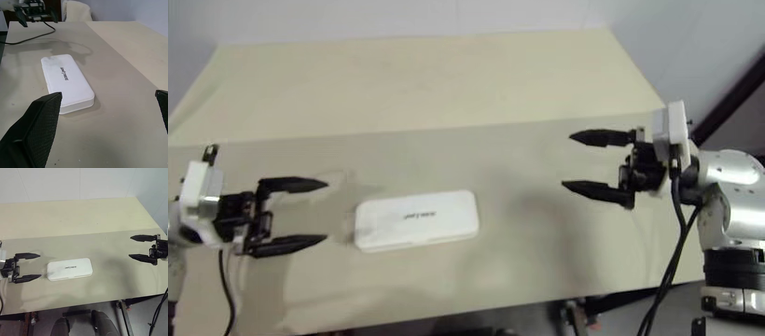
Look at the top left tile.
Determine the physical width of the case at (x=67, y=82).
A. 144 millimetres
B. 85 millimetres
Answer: B. 85 millimetres
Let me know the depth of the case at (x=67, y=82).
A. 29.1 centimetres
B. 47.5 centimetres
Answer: A. 29.1 centimetres
